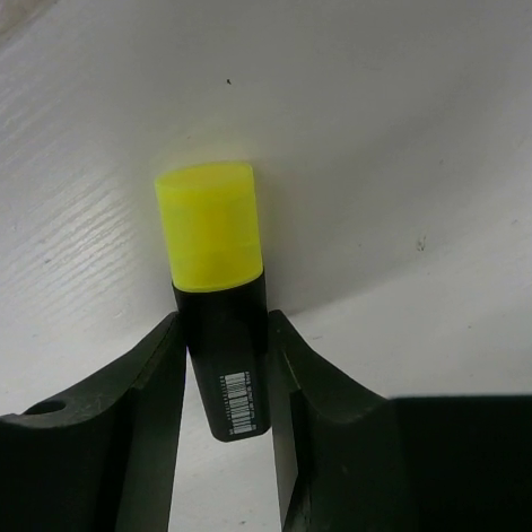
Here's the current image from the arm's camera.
The width across the yellow-capped marker seen at (207, 201) works out to 1.0in.
From the lens, the yellow-capped marker seen at (207, 201) is about 4.5in away.
